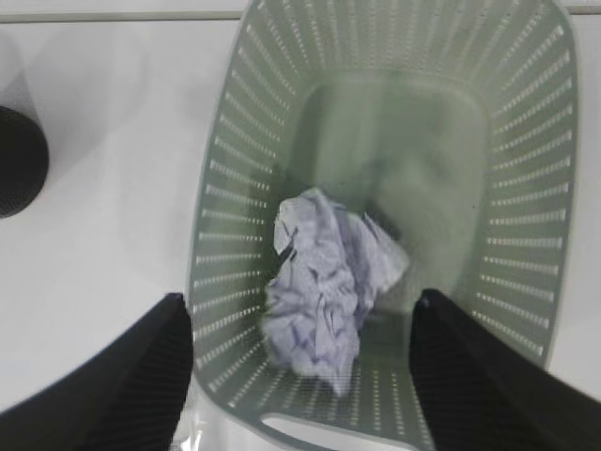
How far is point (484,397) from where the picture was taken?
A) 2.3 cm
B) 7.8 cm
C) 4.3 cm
B)
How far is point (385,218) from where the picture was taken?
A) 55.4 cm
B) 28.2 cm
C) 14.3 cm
B)
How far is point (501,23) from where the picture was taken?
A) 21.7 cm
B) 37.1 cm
A)
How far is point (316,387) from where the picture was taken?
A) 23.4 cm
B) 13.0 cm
A)
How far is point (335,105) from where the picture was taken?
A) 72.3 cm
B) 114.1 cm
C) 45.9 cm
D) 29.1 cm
D)
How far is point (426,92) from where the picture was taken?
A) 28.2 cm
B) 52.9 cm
A)
